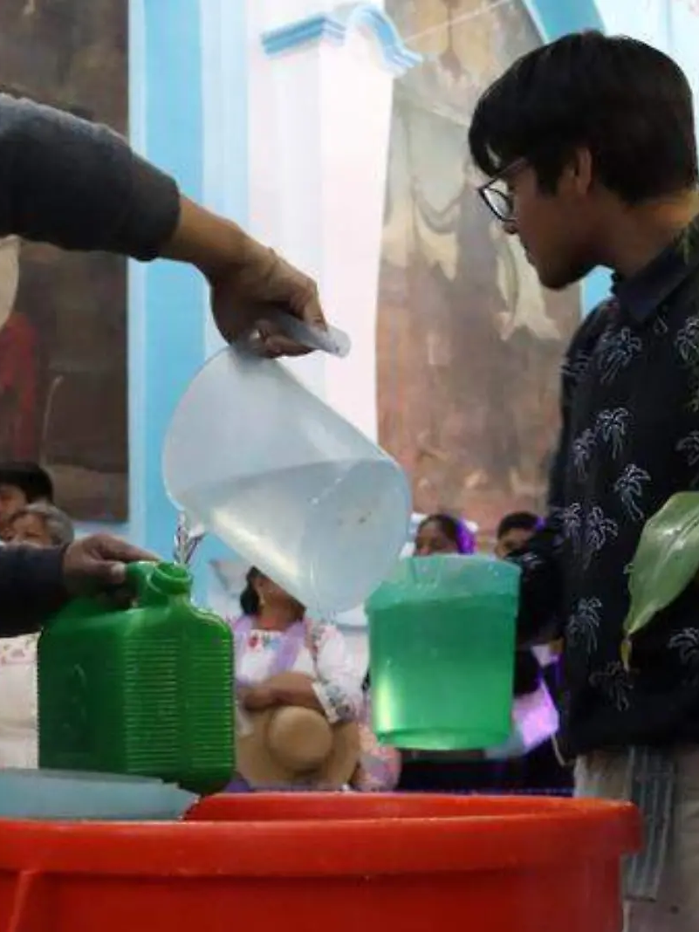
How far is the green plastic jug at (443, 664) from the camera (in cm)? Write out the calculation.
Edge pixels: (443, 554), (443, 752)
Actual size ≈ 25.7 cm
Size in pixels = 752 - 554 = 198 px
Focal length ≈ 1710 px
Distance = focal length · actual size / size in pixels = 1710 · 25.7 / 198 = 222.0 cm
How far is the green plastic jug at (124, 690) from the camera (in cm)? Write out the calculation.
Edge pixels: (135, 561), (135, 776)
Actual size ≈ 17.4 cm
Size in pixels = 776 - 561 = 215 px
Distance = focal length · actual size / size in pixels = 1710 · 17.4 / 215 = 138.4 cm
